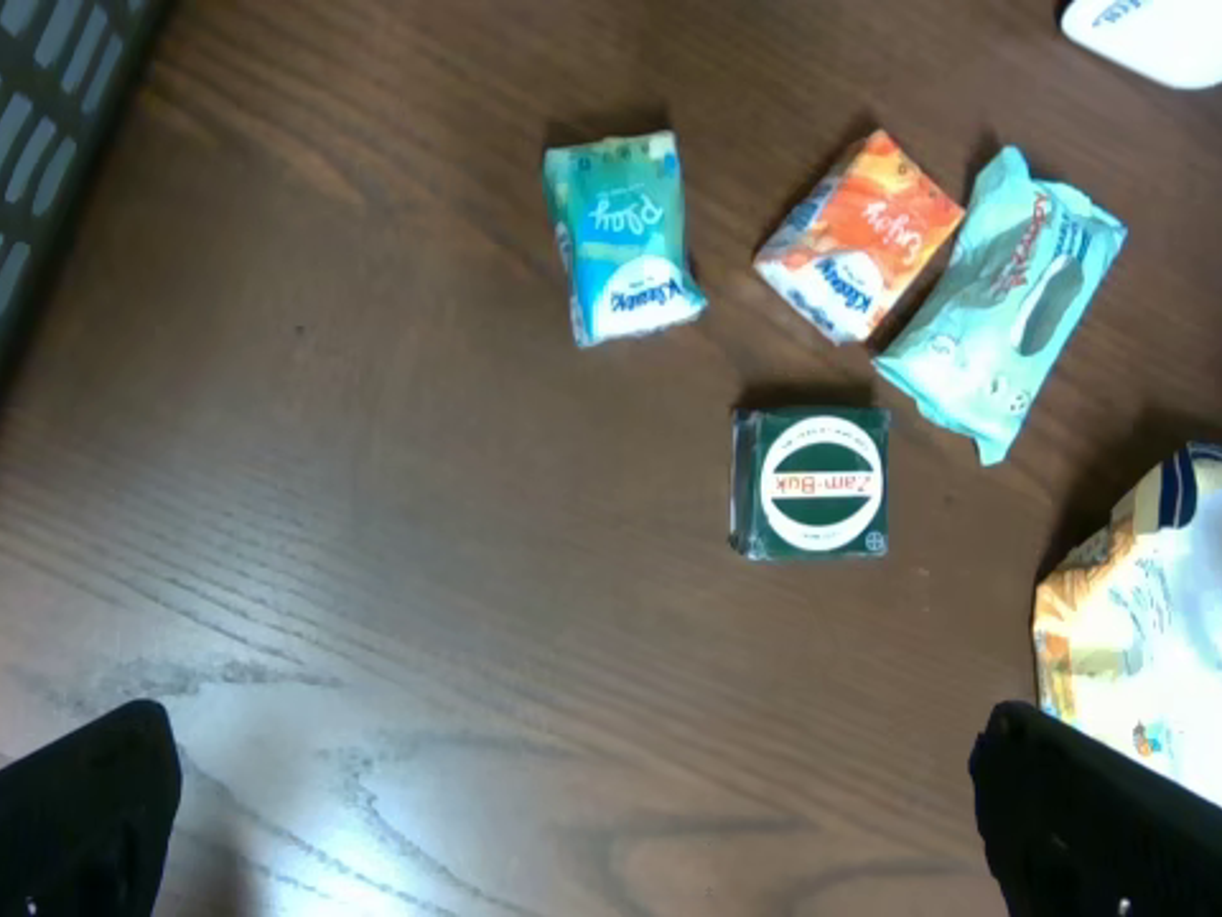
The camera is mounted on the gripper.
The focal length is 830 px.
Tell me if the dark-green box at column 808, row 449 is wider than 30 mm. yes
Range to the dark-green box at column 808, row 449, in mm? 340
